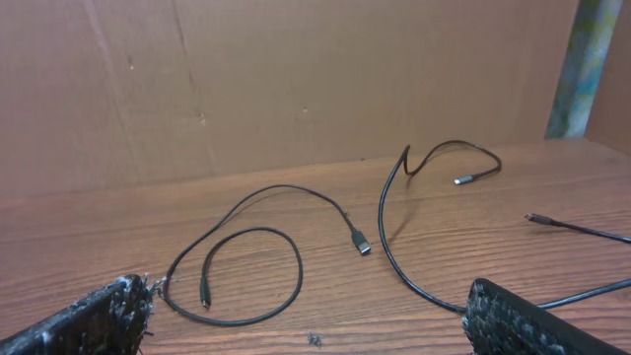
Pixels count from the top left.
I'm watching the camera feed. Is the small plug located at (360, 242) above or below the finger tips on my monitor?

The small plug located at (360, 242) appears above the finger tips in the image.

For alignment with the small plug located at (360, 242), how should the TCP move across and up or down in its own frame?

Shift 2.2 in to the right and 6.5 in down.

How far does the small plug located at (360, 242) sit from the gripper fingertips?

Close to 12.1 in.

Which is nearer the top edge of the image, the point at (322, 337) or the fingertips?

The fingertips are nearer the top of the image than the point at (322, 337).

